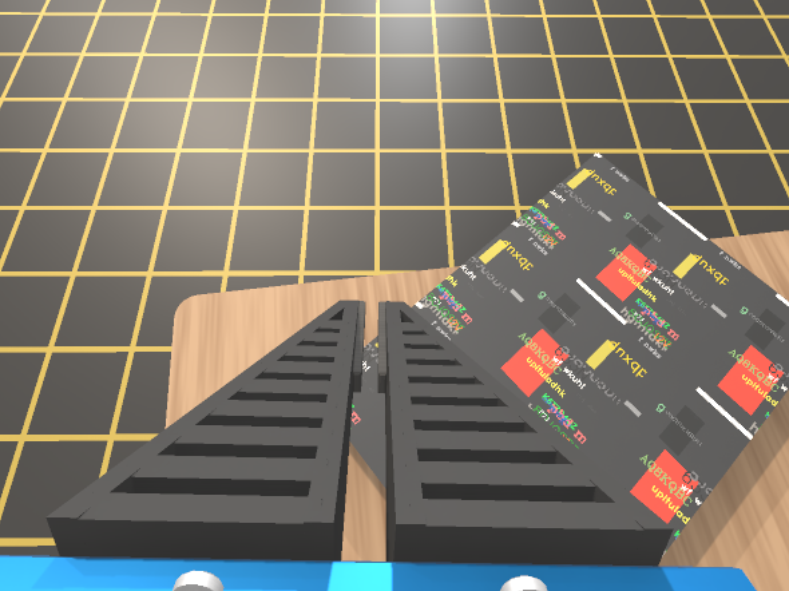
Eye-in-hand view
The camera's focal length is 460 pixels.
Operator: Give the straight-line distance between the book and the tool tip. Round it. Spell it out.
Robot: Sixteen centimetres.
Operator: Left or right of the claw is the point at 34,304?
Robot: Left.
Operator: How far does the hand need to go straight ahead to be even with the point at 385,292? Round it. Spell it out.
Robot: Eleven centimetres.
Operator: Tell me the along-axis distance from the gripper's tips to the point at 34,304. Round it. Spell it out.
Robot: Eleven centimetres.
